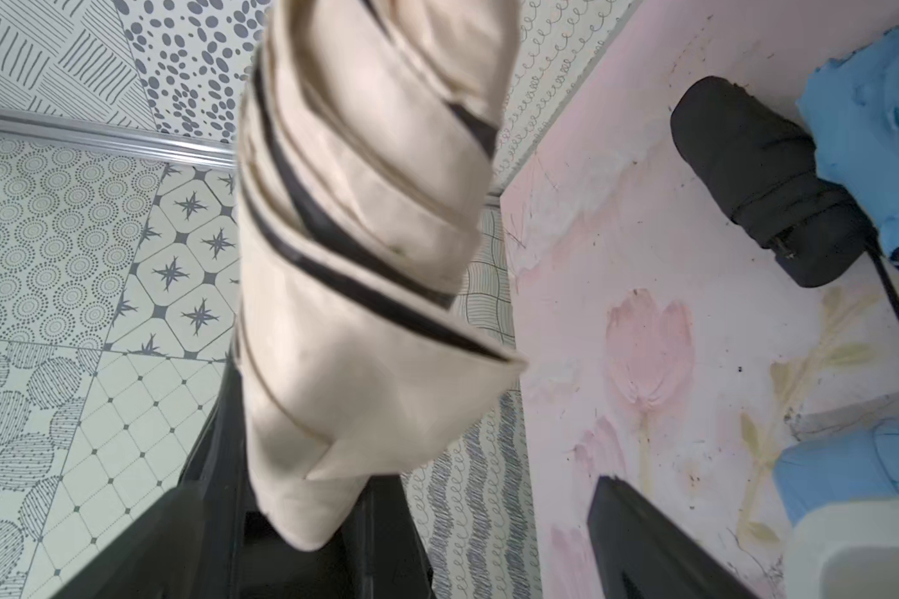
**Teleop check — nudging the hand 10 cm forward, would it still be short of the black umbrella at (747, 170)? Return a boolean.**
True

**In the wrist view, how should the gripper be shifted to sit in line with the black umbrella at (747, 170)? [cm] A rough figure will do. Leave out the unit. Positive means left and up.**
-23, 1

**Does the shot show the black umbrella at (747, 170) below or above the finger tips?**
Above

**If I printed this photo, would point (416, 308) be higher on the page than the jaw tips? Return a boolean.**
True

